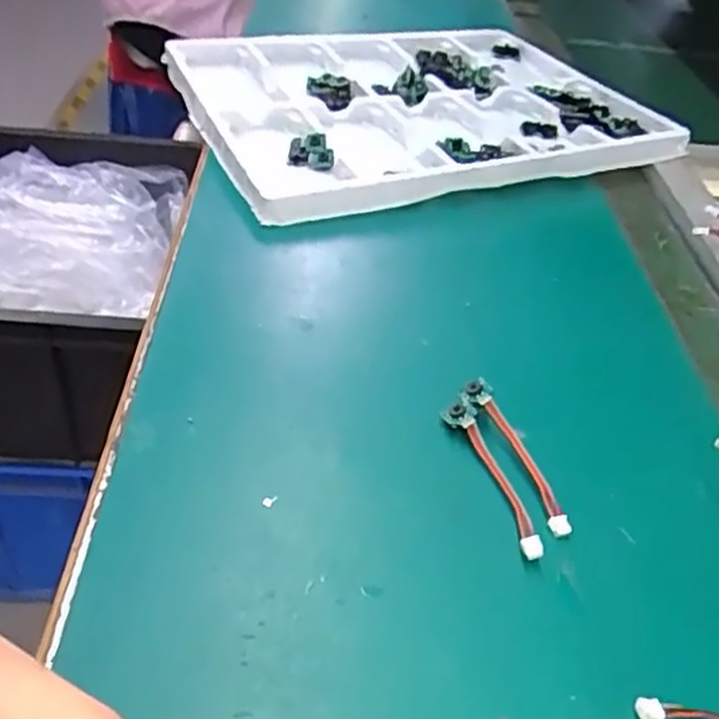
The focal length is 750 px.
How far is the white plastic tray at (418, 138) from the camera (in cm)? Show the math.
Edges: (208, 145), (687, 128)
Real span ≈ 40.5 cm
Span in the image = sqrt((687 - 208)^2 + (145 - 128)^2) = 479 px
Distance from the camera = focal length * real span / span in the image = 750 * 40.5 / 479 = 63.4 cm
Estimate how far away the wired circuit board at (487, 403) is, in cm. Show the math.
Edges: (470, 381), (569, 535)
Real span ≈ 8.6 cm
Span in the image = sqrt((569 - 470)^2 + (535 - 381)^2) = 183 px
Distance from the camera = focal length * real span / span in the image = 750 * 8.6 / 183 = 35.2 cm
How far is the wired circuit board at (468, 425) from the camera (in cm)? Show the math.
Edges: (452, 405), (542, 556)
Real span ≈ 8.1 cm
Span in the image = sqrt((542 - 452)^2 + (556 - 405)^2) = 176 px
Distance from the camera = focal length * real span / span in the image = 750 * 8.1 / 176 = 34.5 cm
